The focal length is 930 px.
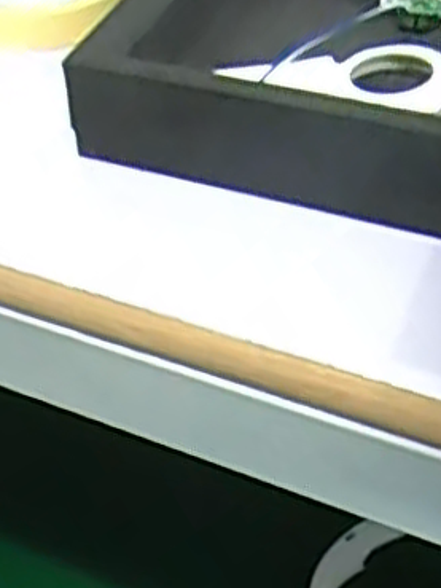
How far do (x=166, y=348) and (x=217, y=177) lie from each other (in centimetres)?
7.3

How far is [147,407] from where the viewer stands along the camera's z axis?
1.018ft

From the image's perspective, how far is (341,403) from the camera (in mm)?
271

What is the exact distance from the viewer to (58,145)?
16.80 inches

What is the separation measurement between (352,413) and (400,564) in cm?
59.6

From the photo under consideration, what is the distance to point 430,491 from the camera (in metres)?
0.278

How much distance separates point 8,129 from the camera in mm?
413

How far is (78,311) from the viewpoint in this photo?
29.8cm

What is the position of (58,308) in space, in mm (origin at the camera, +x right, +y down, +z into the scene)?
(-53, 5, 302)

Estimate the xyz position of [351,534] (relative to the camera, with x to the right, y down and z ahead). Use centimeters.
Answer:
(10.1, 18.5, 71.0)

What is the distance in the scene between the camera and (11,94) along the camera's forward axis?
0.410 metres

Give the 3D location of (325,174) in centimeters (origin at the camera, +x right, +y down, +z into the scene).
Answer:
(3.3, -3.7, 31.8)

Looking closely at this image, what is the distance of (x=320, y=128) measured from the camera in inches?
12.31

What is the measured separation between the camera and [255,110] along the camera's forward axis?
0.318 m
